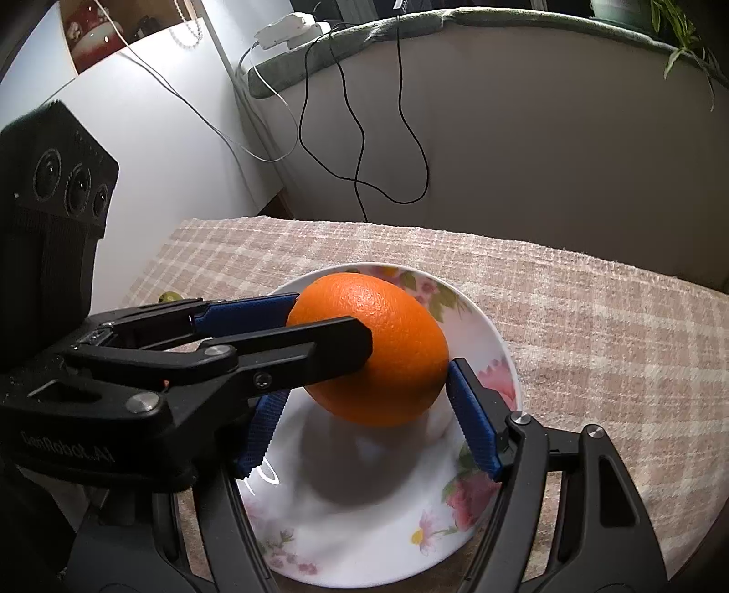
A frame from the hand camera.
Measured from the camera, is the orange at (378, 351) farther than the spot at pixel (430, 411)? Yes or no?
no
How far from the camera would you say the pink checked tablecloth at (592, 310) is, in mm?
It's roughly 140 mm from the lens.
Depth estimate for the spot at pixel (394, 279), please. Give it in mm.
Looks like 164 mm.
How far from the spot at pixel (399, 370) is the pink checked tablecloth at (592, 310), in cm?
14.4 cm
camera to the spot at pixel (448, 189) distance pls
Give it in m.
About 0.492 m.
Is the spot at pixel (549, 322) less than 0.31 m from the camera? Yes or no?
yes
